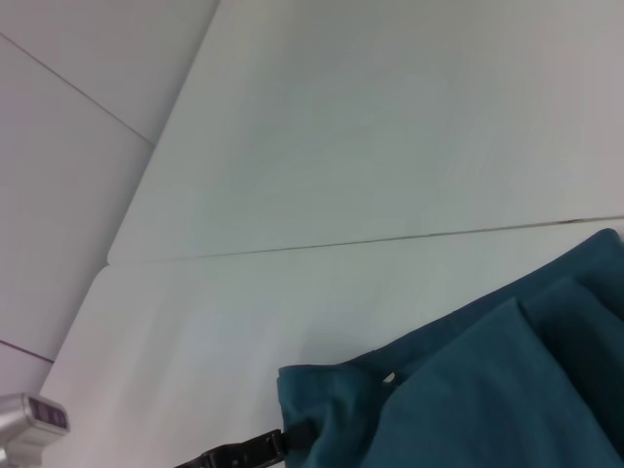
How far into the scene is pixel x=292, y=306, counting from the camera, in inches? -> I'd estimate 23.0 in.
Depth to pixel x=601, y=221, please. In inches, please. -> Its depth is about 16.6 in.
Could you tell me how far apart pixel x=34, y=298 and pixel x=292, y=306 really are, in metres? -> About 0.472 m apart.
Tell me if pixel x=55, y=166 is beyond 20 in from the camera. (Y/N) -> Y
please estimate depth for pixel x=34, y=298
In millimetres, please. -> Estimated at 859 mm.
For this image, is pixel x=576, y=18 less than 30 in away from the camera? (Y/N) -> Y
